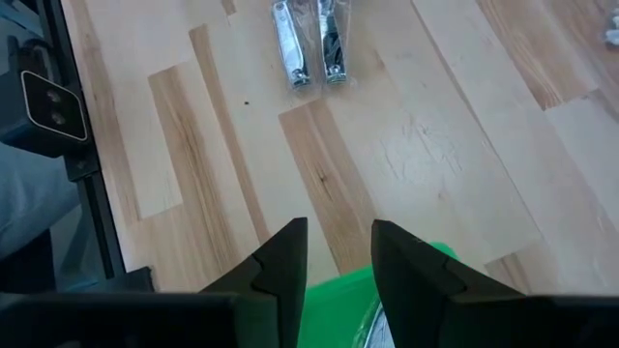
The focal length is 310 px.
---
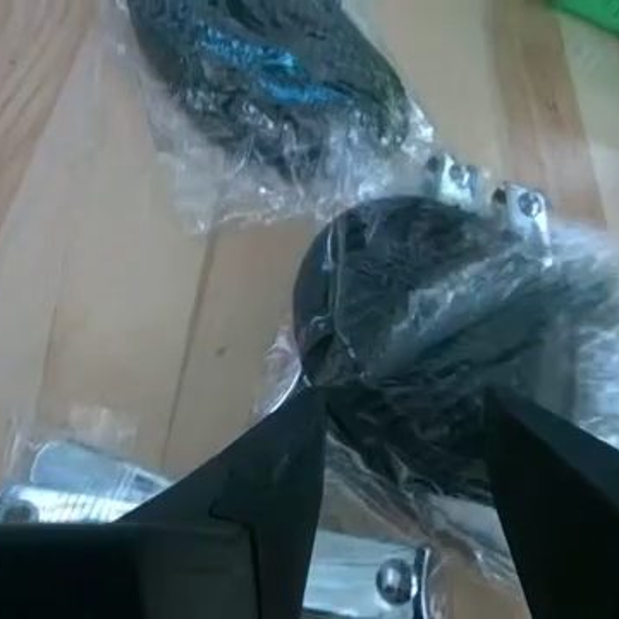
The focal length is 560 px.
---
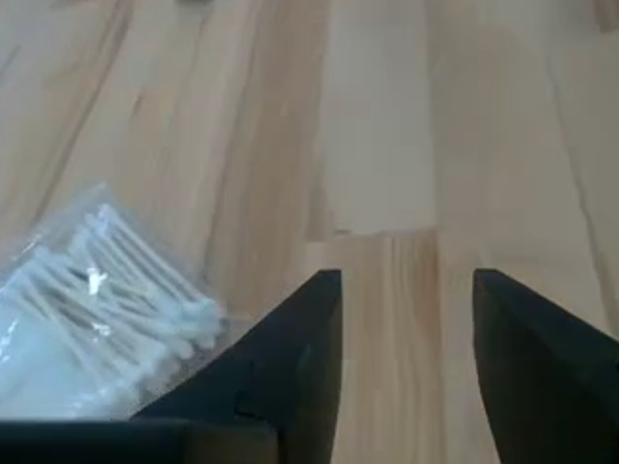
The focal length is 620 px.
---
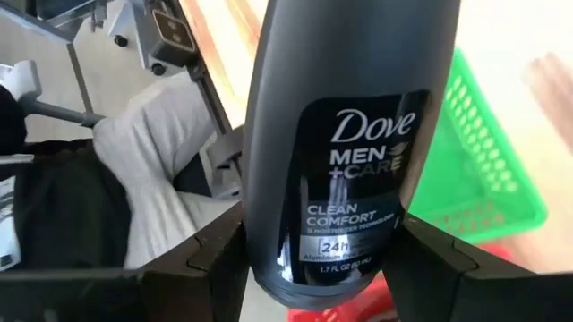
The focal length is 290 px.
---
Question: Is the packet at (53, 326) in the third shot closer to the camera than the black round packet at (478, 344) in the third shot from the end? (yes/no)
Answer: No.

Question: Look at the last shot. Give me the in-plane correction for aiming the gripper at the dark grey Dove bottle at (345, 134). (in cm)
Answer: right 0, up 4

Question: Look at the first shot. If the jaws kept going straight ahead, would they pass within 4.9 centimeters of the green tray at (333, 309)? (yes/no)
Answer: No.

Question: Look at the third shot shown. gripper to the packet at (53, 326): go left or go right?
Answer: left

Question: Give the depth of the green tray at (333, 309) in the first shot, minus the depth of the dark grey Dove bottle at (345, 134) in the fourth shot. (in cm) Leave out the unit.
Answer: 14

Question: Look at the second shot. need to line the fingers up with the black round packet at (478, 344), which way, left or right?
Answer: right

